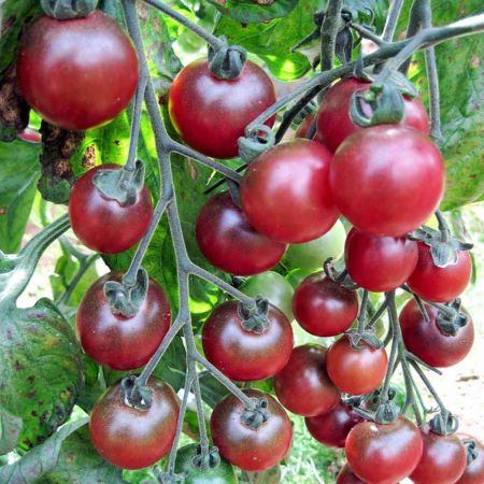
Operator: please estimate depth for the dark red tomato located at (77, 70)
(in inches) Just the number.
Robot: 10.2
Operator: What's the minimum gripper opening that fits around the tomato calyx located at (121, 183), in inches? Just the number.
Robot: 0.5
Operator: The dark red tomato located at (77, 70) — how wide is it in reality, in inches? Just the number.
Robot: 1.2
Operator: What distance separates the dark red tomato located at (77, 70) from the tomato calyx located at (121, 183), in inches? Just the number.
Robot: 1.5
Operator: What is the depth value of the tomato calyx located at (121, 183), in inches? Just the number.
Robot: 11.3
